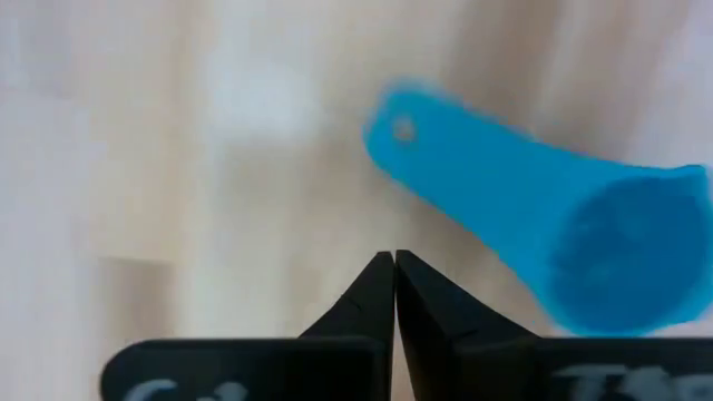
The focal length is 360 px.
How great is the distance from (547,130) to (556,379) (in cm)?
12.9

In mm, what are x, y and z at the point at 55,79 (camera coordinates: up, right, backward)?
(46, -112, -132)

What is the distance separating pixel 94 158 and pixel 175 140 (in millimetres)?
33

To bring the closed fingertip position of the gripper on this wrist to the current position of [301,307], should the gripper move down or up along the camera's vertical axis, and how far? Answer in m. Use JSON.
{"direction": "down", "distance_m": 0.027}

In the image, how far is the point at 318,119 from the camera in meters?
0.139

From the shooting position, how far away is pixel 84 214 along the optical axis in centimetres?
14.6

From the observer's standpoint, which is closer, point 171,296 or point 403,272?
point 403,272

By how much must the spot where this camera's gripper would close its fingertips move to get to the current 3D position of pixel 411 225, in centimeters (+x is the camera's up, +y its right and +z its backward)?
(1.0, 1.2, -4.3)

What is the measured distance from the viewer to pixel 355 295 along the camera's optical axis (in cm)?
7.5

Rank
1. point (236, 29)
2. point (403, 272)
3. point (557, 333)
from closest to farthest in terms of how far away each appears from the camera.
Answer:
point (403, 272) < point (236, 29) < point (557, 333)

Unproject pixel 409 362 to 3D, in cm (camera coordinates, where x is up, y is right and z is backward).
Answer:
(-4.0, 1.2, -9.0)

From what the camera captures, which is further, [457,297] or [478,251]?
[478,251]

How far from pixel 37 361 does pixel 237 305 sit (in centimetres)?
9.7

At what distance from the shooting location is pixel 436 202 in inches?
5.81

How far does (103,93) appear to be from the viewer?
13.4cm

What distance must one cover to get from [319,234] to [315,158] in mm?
32

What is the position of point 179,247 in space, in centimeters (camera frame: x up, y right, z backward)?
(-1.8, -7.6, -15.1)

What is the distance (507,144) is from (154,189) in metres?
0.139

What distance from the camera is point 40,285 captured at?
0.504 ft

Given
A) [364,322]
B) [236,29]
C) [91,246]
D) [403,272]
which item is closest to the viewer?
[364,322]

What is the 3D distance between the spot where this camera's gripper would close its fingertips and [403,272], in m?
0.021

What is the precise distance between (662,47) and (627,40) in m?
0.014

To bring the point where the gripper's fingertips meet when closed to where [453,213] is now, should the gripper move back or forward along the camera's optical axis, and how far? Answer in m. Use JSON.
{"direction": "forward", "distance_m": 0.036}

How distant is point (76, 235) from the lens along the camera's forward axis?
148mm

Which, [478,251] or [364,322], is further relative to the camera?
[478,251]

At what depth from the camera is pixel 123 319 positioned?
159 mm

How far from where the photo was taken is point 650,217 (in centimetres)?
11.0
